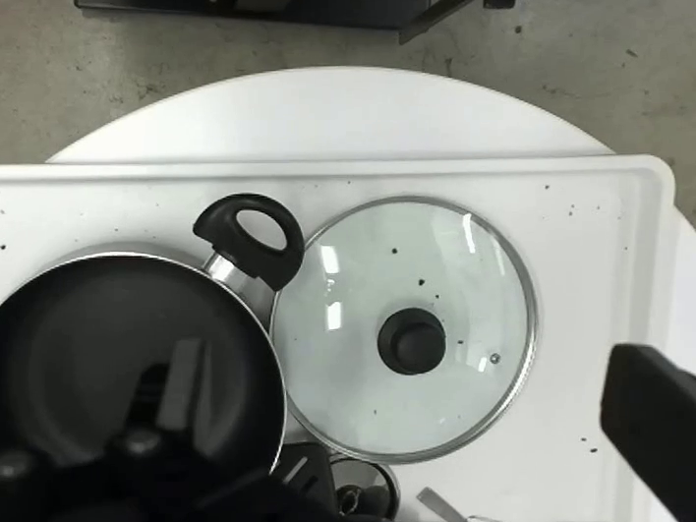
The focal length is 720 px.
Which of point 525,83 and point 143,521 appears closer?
point 143,521

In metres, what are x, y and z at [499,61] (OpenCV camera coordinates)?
(0.304, -0.405, 1.525)

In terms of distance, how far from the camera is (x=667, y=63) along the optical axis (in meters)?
1.597

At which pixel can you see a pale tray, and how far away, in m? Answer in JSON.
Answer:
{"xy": [582, 256], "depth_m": 0.689}

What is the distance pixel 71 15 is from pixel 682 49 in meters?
1.242

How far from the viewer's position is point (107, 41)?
136.9 centimetres

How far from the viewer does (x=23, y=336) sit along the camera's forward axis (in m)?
0.602

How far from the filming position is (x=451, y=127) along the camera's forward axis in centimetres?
64.7

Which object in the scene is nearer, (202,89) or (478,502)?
(202,89)

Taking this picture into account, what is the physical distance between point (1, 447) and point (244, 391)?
21.6cm

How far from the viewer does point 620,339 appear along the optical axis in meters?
0.711

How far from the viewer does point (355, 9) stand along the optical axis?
4.495ft

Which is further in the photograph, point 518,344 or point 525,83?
point 525,83

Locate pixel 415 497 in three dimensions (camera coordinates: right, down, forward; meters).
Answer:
(0.064, 0.230, 0.701)

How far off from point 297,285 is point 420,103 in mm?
191

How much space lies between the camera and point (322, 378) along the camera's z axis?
0.660 metres

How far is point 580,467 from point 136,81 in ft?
3.532

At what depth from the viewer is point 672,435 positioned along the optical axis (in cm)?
14.2
